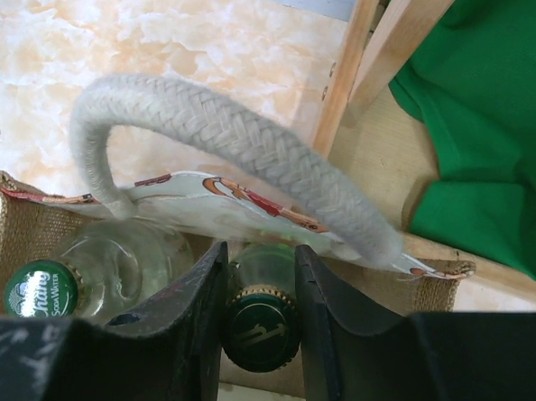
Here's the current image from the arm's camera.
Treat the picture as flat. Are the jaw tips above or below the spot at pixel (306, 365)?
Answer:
In the picture, the jaw tips are above the spot at pixel (306, 365).
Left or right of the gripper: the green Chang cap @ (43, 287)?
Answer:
My answer: left.
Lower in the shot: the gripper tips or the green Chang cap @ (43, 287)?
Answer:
The green Chang cap @ (43, 287) is lower in the shot.
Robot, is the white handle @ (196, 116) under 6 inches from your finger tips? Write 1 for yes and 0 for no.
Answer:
1
